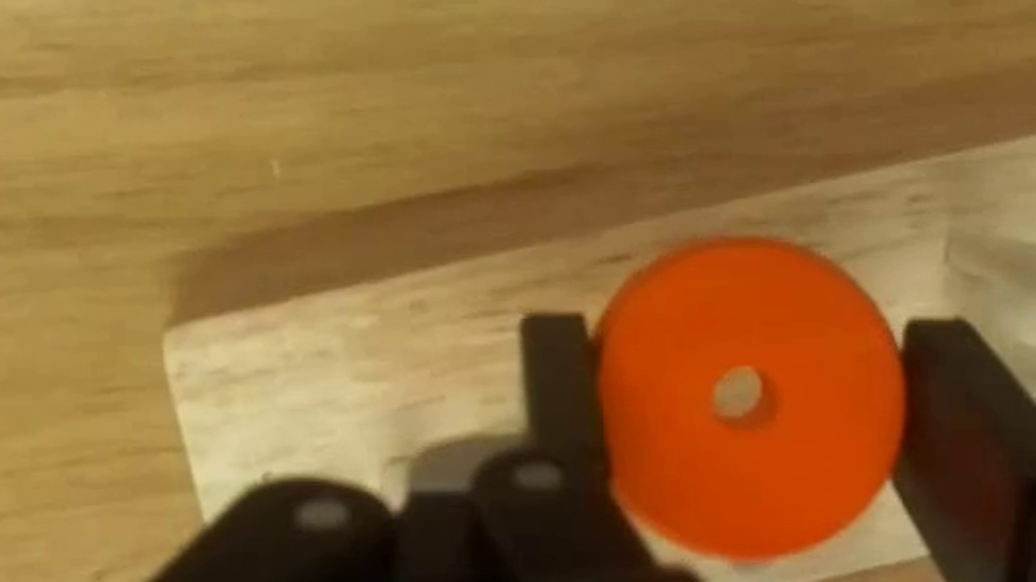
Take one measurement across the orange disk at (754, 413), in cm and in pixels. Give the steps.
Real size ≈ 3.8 cm
Endpoints: (730, 236), (775, 562)
Size in the image = √((775 − 730)² + (562 − 236)²) = 329 px
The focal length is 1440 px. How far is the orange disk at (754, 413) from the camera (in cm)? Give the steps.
Distance from the camera = focal length × real size ÷ size in the image = 1440 × 3.8 ÷ 329 = 16.6 cm
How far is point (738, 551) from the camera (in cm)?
16.5
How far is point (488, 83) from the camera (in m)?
0.20
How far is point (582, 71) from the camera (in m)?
0.20
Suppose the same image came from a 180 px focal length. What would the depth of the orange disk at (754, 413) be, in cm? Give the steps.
Distance from the camera = focal length × real size ÷ size in the image = 180 × 3.8 ÷ 329 = 2.1 cm
